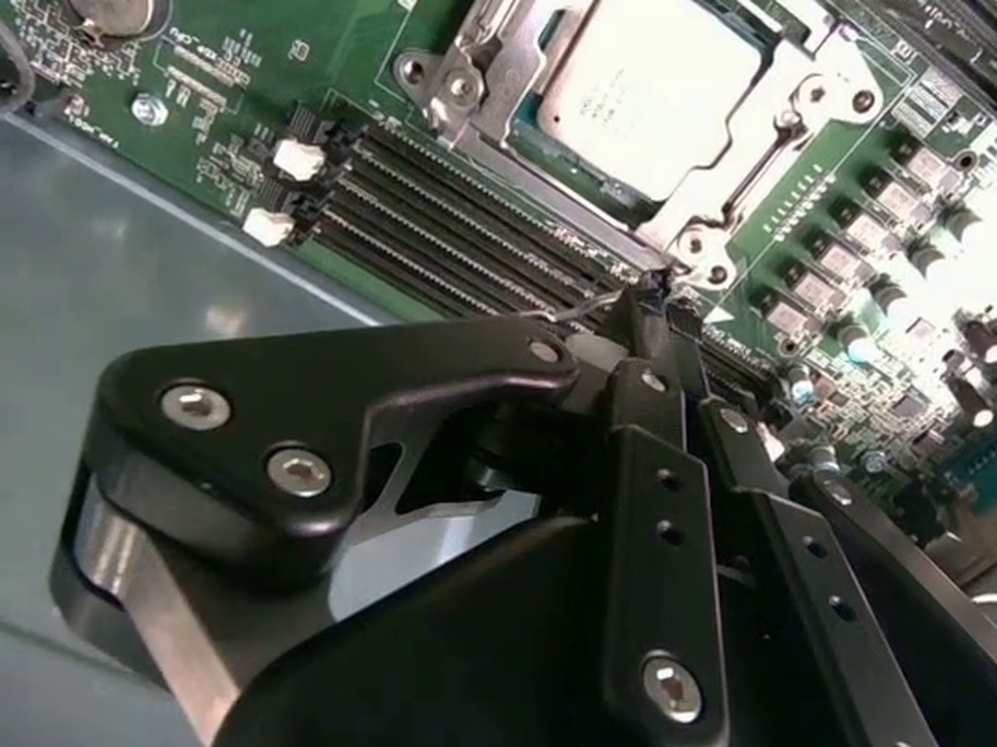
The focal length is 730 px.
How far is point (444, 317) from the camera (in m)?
0.21
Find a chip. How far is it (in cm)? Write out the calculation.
Location: (652, 84)
Endpoints: (605, 173), (699, 6)
Apparent span = √((699 - 605)² + (173 - 6)²) = 192 px
True span ≈ 4.3 cm
Depth = focal length · true span / apparent span = 730 · 4.3 / 192 = 16.3 cm
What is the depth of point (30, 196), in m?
0.19
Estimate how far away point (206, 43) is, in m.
0.18
